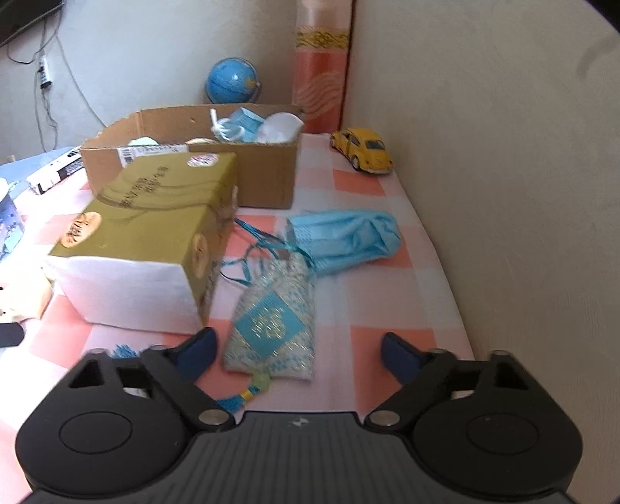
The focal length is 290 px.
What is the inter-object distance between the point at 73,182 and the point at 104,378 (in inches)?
15.94

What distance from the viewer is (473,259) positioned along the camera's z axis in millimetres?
187

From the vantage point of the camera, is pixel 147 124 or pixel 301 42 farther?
pixel 301 42

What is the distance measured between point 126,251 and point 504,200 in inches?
8.61

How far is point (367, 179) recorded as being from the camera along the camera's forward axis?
33.3 cm

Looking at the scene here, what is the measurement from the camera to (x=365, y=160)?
335mm

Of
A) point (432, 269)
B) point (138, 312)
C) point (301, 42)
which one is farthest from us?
point (301, 42)

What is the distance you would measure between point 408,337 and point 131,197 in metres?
0.19

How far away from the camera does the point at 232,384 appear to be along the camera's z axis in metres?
0.14

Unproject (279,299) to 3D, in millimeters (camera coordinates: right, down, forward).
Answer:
(-16, 26, 154)

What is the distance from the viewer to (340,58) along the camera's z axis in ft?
2.24

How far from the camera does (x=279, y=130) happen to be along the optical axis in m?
0.23

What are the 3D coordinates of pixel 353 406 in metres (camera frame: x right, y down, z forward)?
(0.023, 0.078, 0.131)

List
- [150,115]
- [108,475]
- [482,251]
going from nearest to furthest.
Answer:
[108,475] → [482,251] → [150,115]

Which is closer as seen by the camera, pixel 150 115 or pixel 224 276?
pixel 224 276

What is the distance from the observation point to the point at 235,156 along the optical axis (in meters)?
0.22

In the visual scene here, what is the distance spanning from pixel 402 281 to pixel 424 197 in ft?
0.38

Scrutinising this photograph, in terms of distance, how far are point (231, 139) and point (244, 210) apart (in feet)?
0.23

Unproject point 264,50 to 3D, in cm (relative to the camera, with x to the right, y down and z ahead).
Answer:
(-17.5, -82.7, 96.9)

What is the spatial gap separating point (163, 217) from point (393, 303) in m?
0.15

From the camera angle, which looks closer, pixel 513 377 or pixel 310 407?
pixel 513 377

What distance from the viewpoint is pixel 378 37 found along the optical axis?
0.42m

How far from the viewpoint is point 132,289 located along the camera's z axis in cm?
12.8
